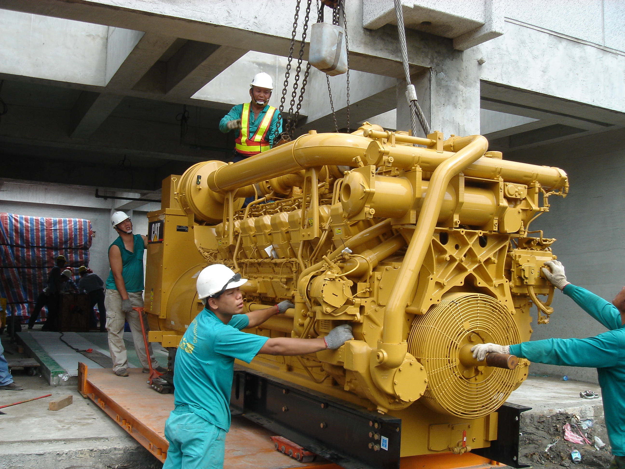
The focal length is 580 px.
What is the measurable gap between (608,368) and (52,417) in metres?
4.46

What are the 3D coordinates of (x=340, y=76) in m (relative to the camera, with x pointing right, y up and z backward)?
(0.42, 2.34, -8.58)

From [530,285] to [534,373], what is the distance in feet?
20.7

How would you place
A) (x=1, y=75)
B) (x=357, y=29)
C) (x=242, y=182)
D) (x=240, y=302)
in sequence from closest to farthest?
(x=240, y=302)
(x=242, y=182)
(x=357, y=29)
(x=1, y=75)

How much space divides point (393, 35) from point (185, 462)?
4.77 metres

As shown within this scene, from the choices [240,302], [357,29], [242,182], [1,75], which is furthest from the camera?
[1,75]

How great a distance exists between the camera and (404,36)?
15.0ft

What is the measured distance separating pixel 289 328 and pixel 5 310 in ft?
31.4

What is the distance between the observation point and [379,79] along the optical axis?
24.2ft

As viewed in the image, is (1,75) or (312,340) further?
(1,75)

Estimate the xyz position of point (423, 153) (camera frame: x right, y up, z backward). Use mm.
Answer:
(637, 466, -3334)

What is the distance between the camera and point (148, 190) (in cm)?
1391

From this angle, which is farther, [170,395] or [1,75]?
[1,75]

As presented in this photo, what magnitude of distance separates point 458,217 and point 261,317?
1.40 meters

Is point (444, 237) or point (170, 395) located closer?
point (444, 237)

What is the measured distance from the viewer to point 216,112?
34.4 ft

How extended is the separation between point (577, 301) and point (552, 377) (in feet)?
18.7

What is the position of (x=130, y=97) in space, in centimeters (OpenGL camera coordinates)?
(-303, 227, -963)

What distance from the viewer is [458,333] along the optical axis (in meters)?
3.19

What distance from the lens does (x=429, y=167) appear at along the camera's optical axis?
11.1 feet

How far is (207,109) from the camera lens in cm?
1052

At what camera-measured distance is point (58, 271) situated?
14.2 meters

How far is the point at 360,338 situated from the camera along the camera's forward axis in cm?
329
